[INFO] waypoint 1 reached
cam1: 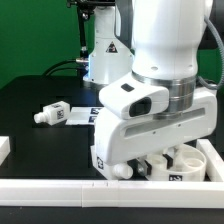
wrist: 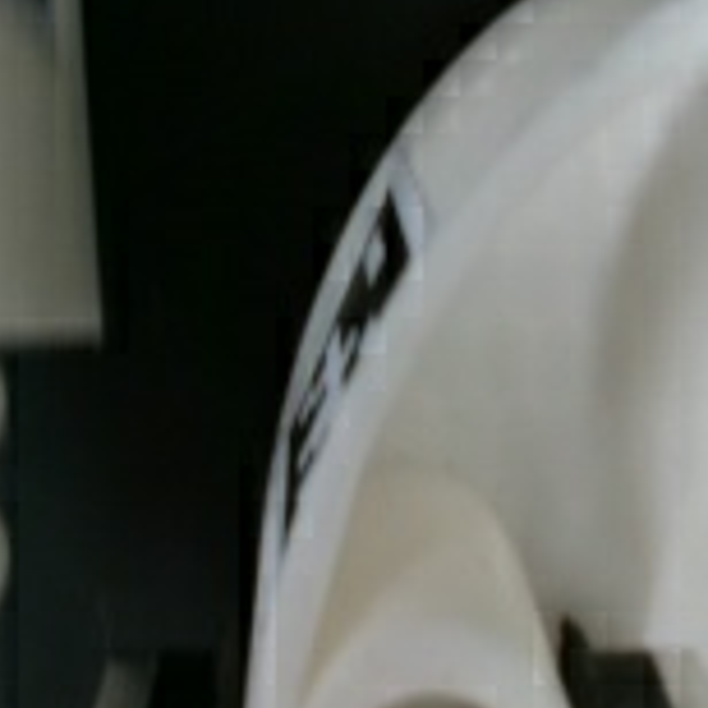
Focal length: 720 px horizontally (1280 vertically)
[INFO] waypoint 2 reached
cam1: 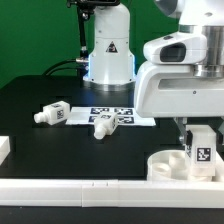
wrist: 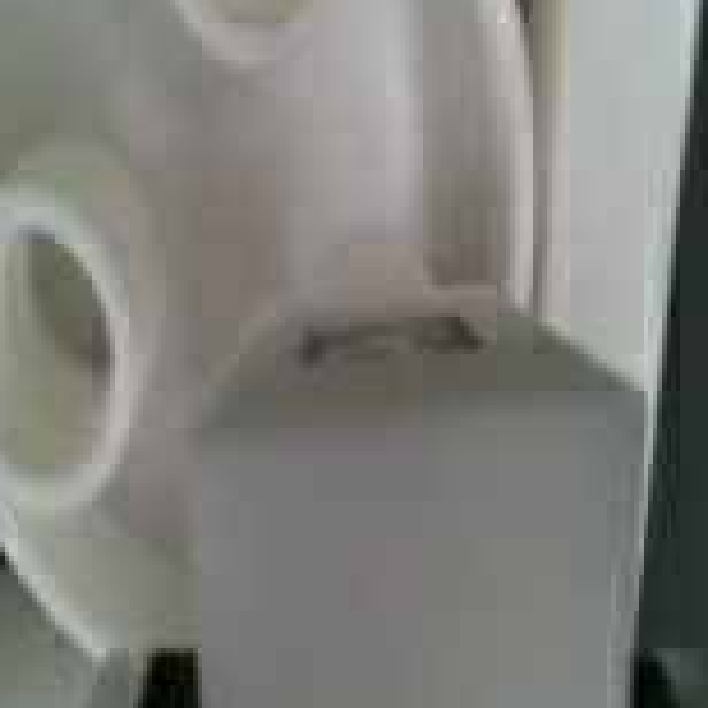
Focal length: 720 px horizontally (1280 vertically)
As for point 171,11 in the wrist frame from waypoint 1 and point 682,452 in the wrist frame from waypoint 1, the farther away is point 682,452 in the wrist frame from waypoint 1.
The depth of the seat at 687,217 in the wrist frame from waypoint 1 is 4 in.
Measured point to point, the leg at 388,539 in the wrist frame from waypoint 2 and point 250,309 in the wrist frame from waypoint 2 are 3 in apart.
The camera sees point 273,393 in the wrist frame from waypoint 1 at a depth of 4 in.
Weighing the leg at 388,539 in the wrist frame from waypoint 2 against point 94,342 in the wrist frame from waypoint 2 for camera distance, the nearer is the leg at 388,539 in the wrist frame from waypoint 2.
